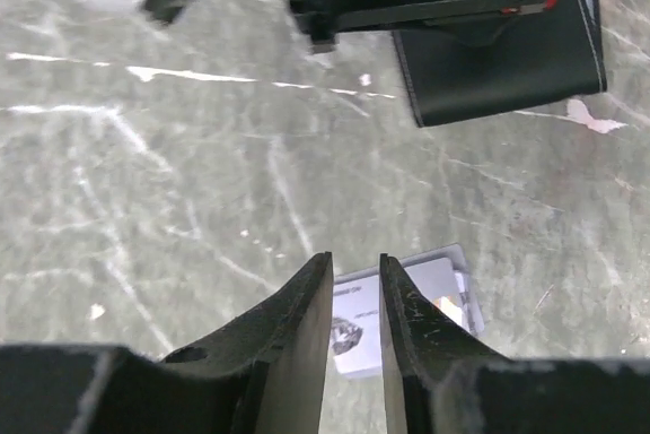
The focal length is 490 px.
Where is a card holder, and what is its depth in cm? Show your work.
Pixel: (539, 67)
Edge pixels: (400, 61), (599, 18)
Span in pixels = sqrt((599 - 400)^2 + (61 - 18)^2) = 204 px
Physical span: about 11.0 cm
Depth = focal length * physical span / span in pixels = 490 * 11.0 / 204 = 26.4 cm
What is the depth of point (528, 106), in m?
0.278
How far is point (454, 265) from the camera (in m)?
0.292
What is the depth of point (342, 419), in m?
0.313
